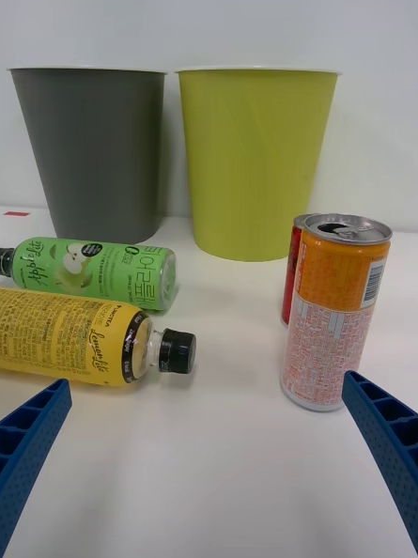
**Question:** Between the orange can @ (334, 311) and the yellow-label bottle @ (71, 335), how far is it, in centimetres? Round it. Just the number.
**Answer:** 18

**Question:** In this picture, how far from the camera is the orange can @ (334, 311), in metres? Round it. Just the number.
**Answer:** 0.22

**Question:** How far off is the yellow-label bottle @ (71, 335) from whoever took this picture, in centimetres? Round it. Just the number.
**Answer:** 25

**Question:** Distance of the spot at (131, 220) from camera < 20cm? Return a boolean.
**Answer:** false

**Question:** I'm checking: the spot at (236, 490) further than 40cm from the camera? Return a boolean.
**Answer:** false

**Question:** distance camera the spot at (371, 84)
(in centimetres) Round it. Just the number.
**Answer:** 53

